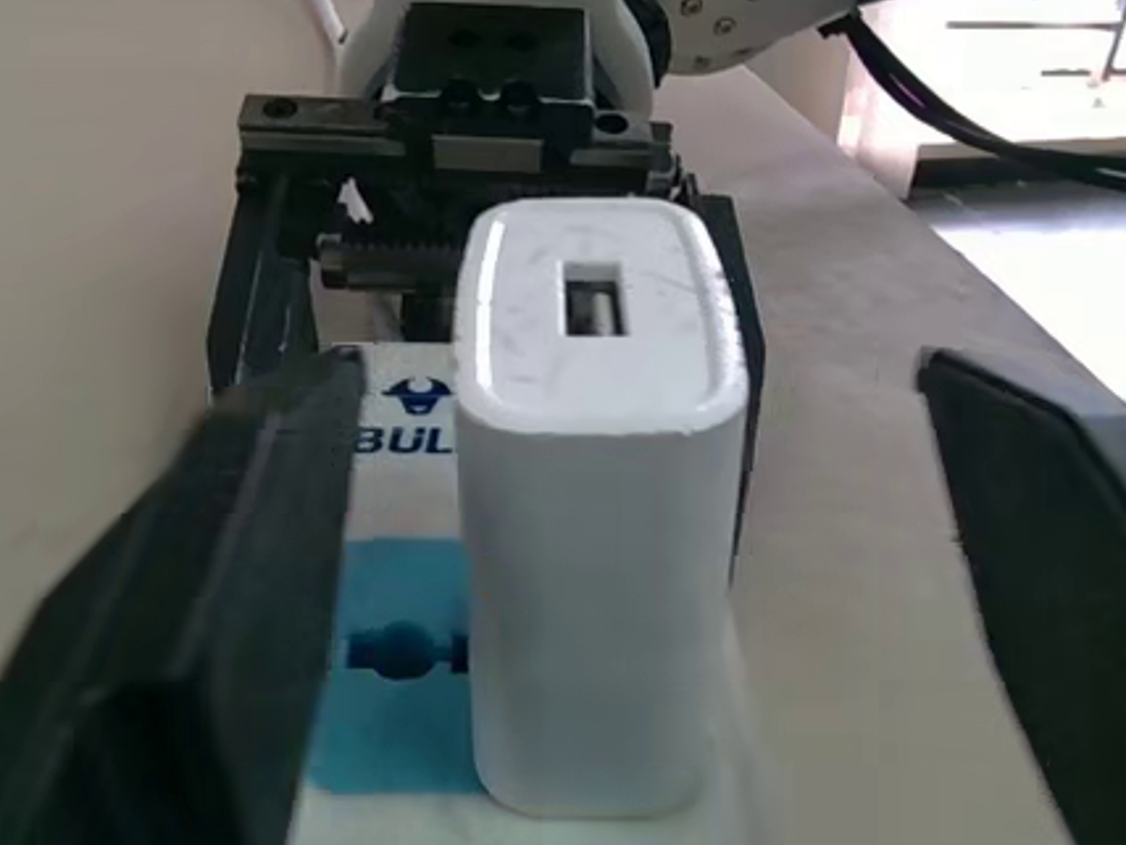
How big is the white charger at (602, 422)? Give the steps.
True span ~ 6.6 cm
Endpoints: (602, 201), (602, 817)
Span in the image = 817 - 201 = 616 px
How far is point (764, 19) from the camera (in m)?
0.27
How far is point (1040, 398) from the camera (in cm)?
8.4
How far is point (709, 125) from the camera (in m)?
0.37
